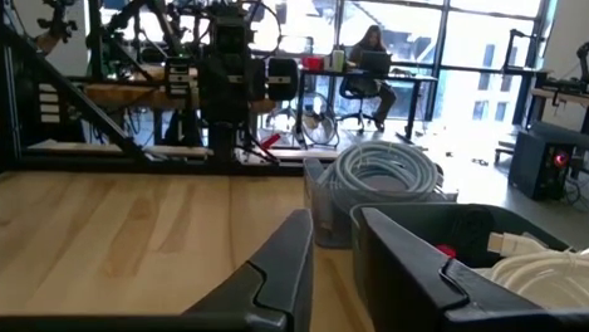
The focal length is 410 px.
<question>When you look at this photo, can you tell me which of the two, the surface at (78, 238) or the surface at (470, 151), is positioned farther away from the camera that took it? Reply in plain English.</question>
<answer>The surface at (470, 151) sits farther back.</answer>
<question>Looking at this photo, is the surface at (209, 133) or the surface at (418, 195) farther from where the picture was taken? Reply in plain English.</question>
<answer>Farther: the surface at (209, 133)</answer>
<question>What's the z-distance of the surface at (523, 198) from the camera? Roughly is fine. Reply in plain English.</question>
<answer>Its depth is about 3098 millimetres.</answer>
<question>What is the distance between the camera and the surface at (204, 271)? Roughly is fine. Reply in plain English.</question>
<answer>It's 452 millimetres away.</answer>
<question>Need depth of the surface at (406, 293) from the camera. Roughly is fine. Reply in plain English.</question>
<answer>I'd say 78 millimetres.</answer>
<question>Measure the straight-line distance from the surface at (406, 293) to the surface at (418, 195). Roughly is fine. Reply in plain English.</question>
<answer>Somewhere around 454 millimetres.</answer>
